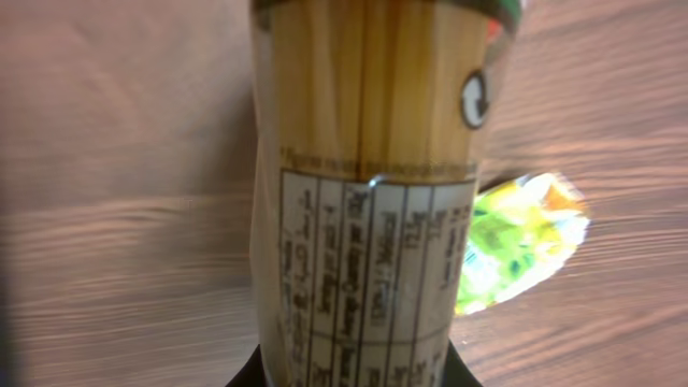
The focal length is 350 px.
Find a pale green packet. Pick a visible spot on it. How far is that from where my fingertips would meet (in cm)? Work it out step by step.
Where the fingertips would meet: pixel (341, 317), depth ≈ 9.5 cm
Pale green packet: pixel (531, 220), depth ≈ 24.6 cm
Ahead = object depth − fingertip depth = 24.6 − 9.5 = 15.1 cm
Right of the fingertips ≈ 13.3 cm
Down from the fingertips ≈ -1.5 cm
Straight-line distance = √(ahead² + right² + down²) = √(15.1² + 13.3² + (-1.5)²) = 20.2 cm
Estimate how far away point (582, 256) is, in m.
0.303
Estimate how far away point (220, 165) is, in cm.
26.0
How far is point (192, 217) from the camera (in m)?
0.263
